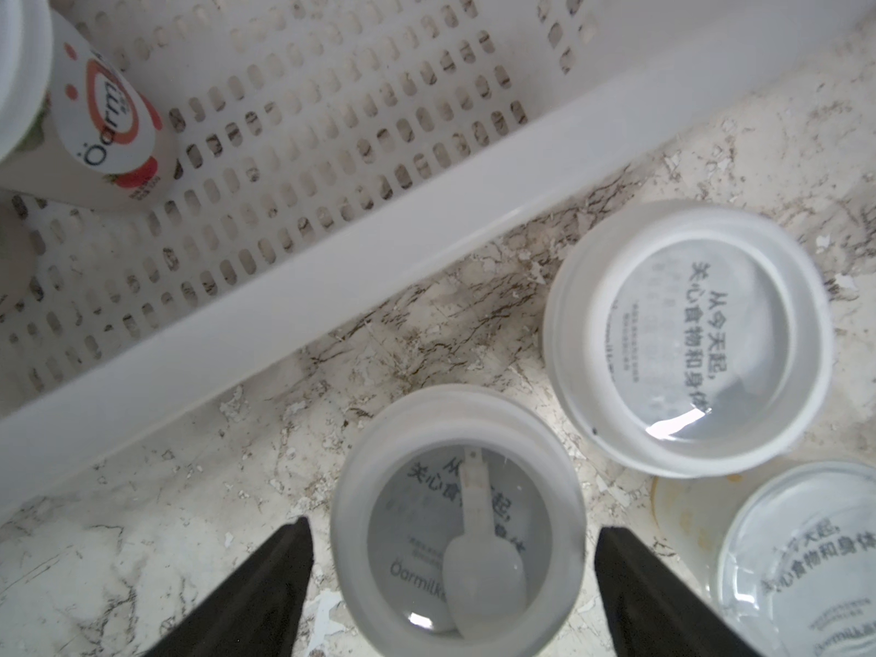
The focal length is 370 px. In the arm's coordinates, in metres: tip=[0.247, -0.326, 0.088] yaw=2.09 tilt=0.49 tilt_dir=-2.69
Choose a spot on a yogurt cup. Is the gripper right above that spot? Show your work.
Yogurt cup: at (689, 329)
Where the gripper would land: (451, 537)
Gap right in the picture: about 0.059 m
Gap up in the picture: about 0.051 m
Picture right, in the arm's axes = (cos(yaw), sin(yaw)) = (cos(2.09), sin(2.09)) = (-0.496, 0.868)
Picture up, in the arm's axes = (-sin(yaw), cos(yaw)) = (-0.868, -0.496)
Move = gap right * picture right + gap up * picture up = 0.059 * (-0.496, 0.868) + 0.051 * (-0.868, -0.496) = (-0.074, 0.026) m
New position = tip + move = (0.247, -0.326) + (-0.074, 0.026) = (0.173, -0.300) m
Length of the move = sqrt((-0.074)^2 + 0.026^2) = 0.078 m
Lined up (within 0.02 m)? 0.078 >= 0.02, so no
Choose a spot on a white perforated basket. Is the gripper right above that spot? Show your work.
White perforated basket: at (382, 128)
Where the gripper would land: (451, 537)
Gap right in the picture: about -0.029 m
Gap up in the picture: about 0.137 m
Picture right, in the arm's axes = (cos(yaw), sin(yaw)) = (cos(2.09), sin(2.09)) = (-0.496, 0.868)
Picture up, in the arm's axes = (-sin(yaw), cos(yaw)) = (-0.868, -0.496)
Move = gap right * picture right + gap up * picture up = -0.029 * (-0.496, 0.868) + 0.137 * (-0.868, -0.496) = (-0.105, -0.093) m
New position = tip + move = (0.247, -0.326) + (-0.105, -0.093) = (0.142, -0.419) m
Length of the move = sqrt((-0.105)^2 + (-0.093)^2) = 0.140 m
Lined up (within 0.02 m)? 0.140 >= 0.02, so no
